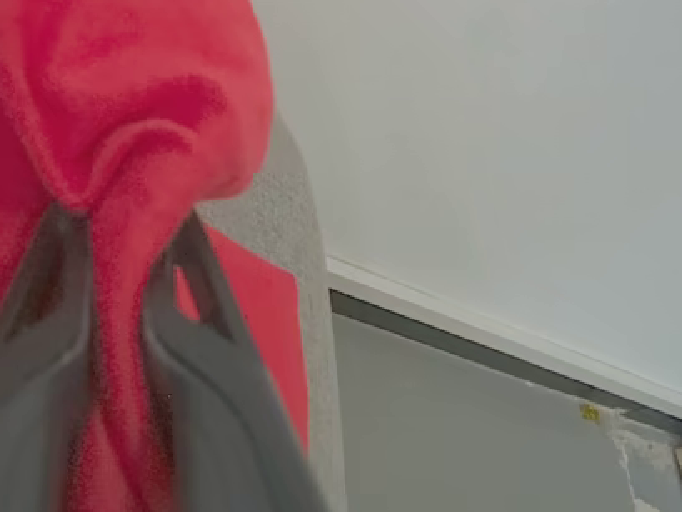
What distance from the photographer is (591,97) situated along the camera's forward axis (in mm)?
517

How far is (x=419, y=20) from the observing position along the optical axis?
1.515 ft

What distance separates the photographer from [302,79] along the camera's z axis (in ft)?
1.607

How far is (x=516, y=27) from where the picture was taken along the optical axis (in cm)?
47.0

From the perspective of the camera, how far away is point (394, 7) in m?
0.454
